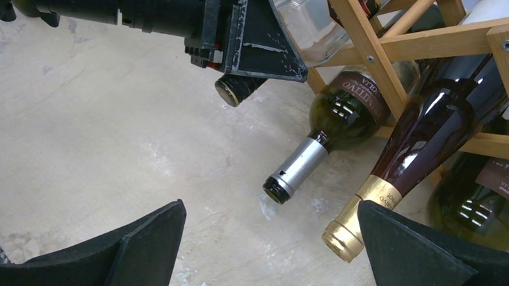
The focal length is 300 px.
**Starting from the centre of the picture, which direction leads away from the rack at x=482, y=37, left or right?**
Left

**Suppose you stand behind the camera facing the same way. Which shoulder, left or right, is the rack at x=482, y=37 closer to?**
Right

